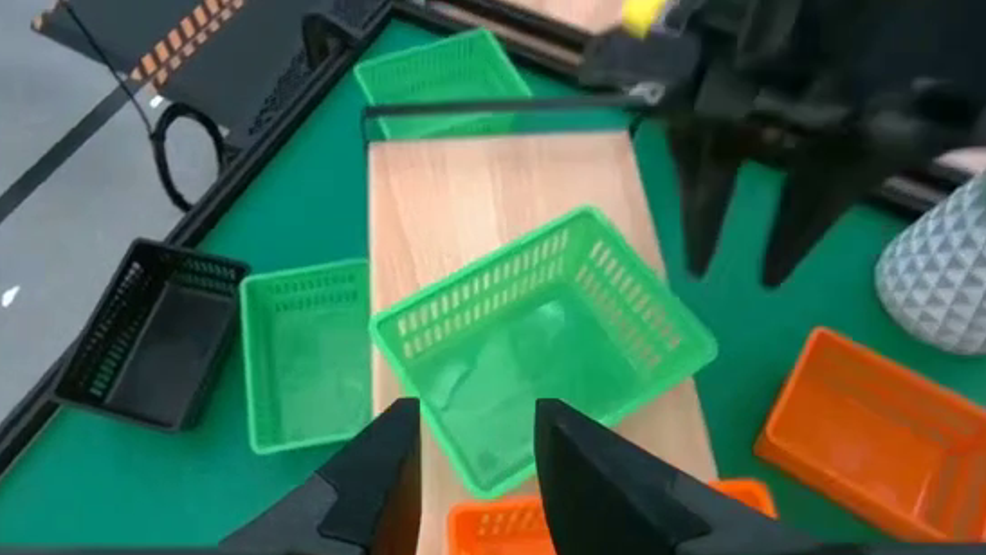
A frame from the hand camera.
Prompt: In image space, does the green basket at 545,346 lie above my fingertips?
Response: yes

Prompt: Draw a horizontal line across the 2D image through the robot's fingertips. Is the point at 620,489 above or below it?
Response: below

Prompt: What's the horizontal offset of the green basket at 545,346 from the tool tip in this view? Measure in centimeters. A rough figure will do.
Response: right 6

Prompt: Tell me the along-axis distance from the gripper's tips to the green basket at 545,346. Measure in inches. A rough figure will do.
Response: 10

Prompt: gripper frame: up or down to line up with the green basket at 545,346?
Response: down

